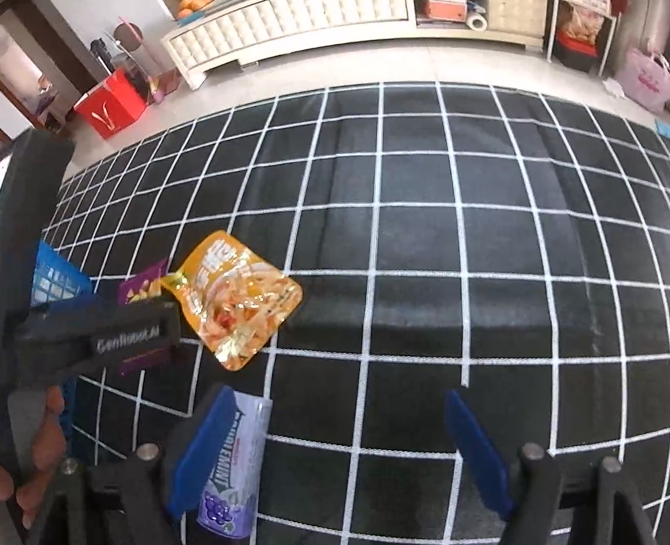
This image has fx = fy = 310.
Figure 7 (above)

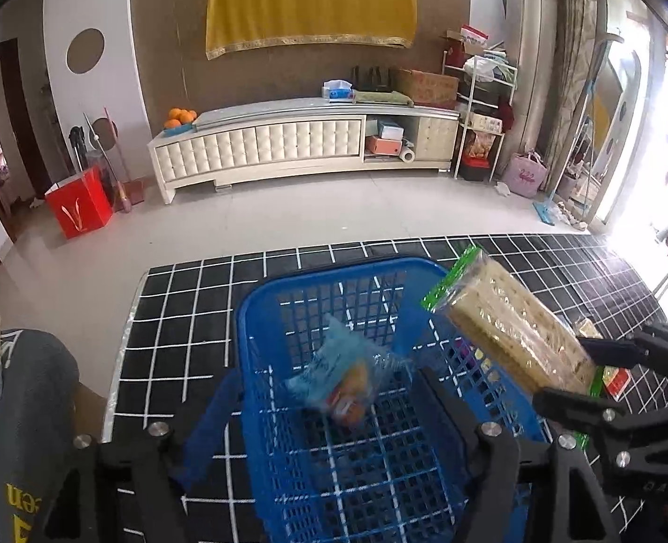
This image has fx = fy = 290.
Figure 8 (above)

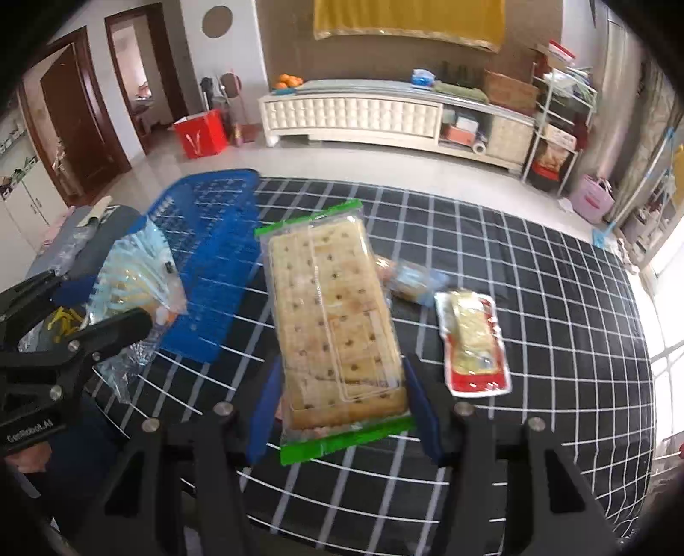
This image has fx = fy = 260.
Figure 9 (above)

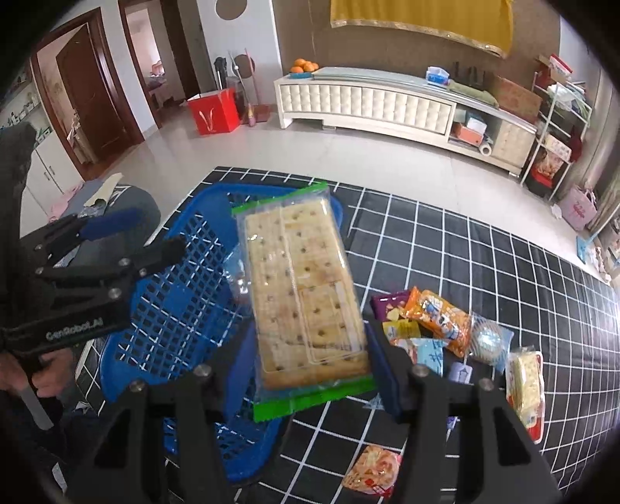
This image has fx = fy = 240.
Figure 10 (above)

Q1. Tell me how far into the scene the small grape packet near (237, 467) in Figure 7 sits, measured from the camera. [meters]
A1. Roughly 0.134 m.

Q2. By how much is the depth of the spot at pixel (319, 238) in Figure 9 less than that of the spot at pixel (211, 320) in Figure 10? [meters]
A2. 0.157 m.

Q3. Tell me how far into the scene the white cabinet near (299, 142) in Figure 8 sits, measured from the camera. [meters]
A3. Roughly 1.381 m.

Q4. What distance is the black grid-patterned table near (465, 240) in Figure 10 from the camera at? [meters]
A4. Roughly 0.333 m.

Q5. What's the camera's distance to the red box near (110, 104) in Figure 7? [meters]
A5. Roughly 1.231 m.

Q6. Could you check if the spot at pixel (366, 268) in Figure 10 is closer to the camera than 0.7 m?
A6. Yes.

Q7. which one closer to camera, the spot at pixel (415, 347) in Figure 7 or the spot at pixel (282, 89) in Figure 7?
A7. The spot at pixel (415, 347) in Figure 7.

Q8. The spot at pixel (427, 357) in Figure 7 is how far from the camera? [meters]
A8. Roughly 0.153 m.

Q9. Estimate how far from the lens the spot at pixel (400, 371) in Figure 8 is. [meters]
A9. Roughly 0.296 m.

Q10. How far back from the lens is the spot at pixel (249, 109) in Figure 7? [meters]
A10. Roughly 0.293 m.

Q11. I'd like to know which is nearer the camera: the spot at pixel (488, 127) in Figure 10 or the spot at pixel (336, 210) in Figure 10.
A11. The spot at pixel (336, 210) in Figure 10.

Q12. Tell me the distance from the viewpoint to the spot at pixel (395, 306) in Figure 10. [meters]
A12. Roughly 0.279 m.

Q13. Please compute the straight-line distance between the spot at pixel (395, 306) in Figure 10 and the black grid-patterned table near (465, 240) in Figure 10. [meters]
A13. Roughly 0.183 m.

